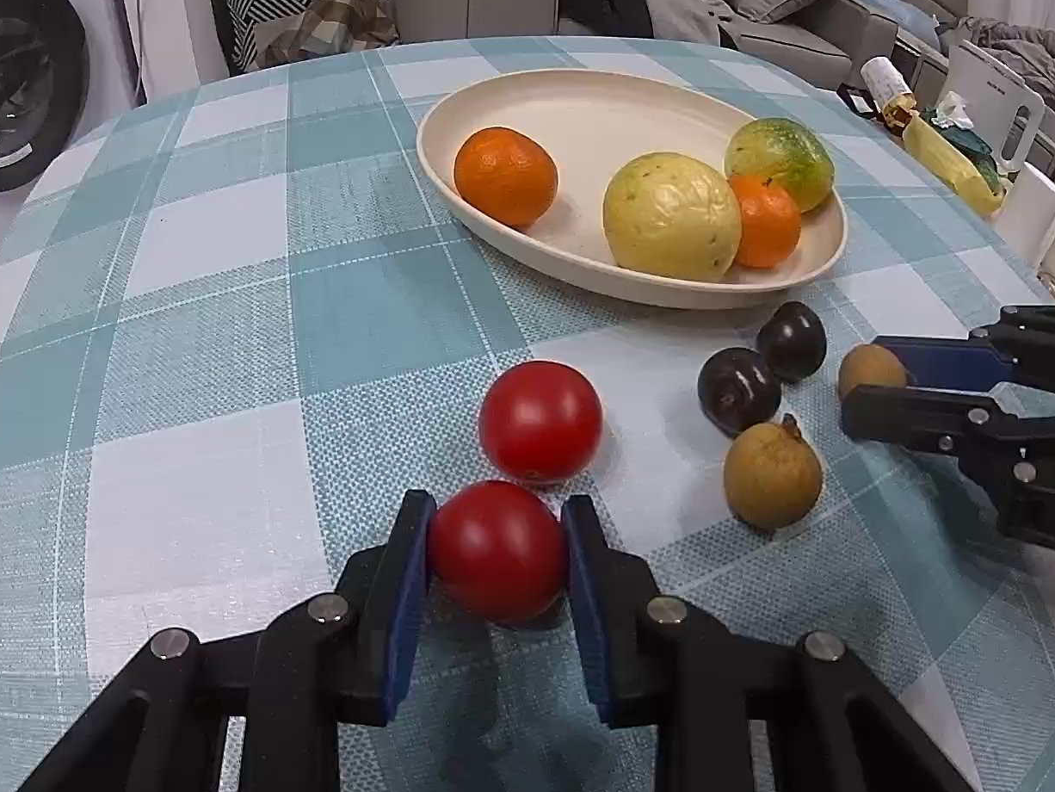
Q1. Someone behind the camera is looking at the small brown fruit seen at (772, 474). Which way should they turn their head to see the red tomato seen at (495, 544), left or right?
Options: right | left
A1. left

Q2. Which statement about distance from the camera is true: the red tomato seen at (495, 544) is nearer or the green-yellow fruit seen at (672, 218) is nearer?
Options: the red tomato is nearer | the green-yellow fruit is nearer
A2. the red tomato is nearer

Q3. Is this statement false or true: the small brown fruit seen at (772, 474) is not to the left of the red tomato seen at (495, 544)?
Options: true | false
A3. true

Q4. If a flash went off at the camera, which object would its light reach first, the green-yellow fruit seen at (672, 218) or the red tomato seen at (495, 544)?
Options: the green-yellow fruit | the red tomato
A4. the red tomato

